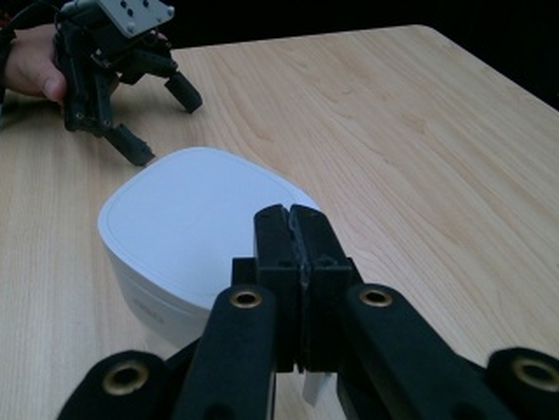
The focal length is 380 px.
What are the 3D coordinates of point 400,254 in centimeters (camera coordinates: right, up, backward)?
(9.2, -3.4, -29.6)

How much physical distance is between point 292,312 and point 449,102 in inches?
17.54

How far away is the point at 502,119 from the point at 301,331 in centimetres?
44.8

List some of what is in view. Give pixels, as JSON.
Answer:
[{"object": "container", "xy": [203, 226]}]

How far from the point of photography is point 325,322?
8.1 cm

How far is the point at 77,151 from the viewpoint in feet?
1.125

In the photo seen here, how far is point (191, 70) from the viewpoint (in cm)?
46.0

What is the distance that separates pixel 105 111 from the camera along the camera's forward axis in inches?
12.24

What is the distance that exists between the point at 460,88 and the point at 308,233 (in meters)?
0.467

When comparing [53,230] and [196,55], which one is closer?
[53,230]

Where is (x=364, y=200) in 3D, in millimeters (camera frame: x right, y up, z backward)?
(72, 8, -333)

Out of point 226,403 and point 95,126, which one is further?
point 95,126

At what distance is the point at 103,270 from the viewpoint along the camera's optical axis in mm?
262

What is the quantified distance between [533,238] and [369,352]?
0.321 meters

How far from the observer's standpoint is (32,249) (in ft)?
0.879

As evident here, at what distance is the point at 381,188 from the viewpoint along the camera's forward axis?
345mm

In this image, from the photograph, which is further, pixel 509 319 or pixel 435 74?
pixel 435 74

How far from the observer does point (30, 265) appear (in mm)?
259
